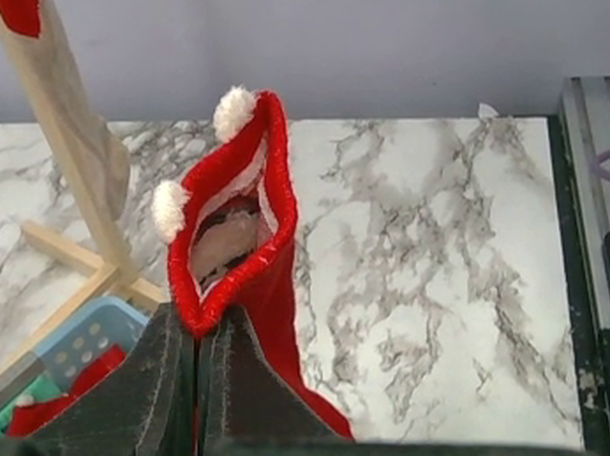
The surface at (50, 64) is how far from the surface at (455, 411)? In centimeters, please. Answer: 33.7 centimeters
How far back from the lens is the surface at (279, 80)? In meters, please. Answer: 0.744 meters
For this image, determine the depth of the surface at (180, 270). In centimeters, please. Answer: 13.1 centimeters
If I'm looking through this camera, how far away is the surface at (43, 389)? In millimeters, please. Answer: 440 millimeters
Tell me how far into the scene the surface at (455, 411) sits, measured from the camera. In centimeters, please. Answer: 47.4 centimeters
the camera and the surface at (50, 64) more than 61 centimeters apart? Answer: no
